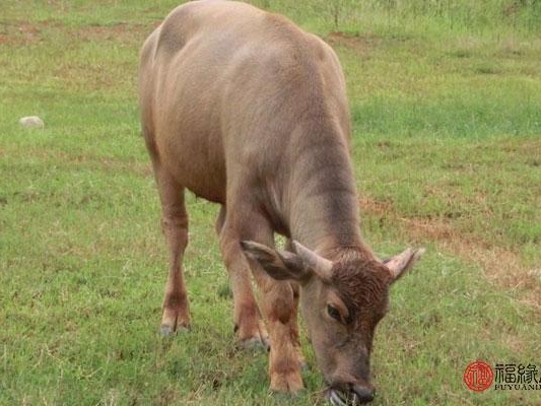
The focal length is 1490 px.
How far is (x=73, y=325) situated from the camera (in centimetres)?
884

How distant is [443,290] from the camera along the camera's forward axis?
32.5 ft

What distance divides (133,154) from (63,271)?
20.7ft

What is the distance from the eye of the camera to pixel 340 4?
33032mm

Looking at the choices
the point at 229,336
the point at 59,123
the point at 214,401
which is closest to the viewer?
the point at 214,401

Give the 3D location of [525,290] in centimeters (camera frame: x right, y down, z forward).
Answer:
(170, 58, 995)

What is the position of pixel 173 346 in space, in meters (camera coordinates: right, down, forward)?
(-0.55, 0.81, 8.47)

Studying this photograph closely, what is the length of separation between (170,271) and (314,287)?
2.83m

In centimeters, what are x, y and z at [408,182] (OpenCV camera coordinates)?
(136, -20, 1467)

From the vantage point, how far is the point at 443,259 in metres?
11.0

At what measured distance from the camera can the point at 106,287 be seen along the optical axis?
9.88m

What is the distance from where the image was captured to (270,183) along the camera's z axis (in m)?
7.56

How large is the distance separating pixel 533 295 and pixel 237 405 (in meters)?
3.28

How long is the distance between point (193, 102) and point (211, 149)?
378 millimetres

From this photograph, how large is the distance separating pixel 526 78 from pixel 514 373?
16.6m

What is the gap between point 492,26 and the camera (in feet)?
98.1

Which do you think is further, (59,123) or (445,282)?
(59,123)

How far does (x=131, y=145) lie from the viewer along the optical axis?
17239 mm

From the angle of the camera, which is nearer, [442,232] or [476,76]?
[442,232]

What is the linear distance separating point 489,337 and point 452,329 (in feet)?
0.82

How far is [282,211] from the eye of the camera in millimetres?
7524

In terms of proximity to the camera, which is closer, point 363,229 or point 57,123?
point 363,229

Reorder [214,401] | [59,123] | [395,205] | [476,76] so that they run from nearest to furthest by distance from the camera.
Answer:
[214,401]
[395,205]
[59,123]
[476,76]
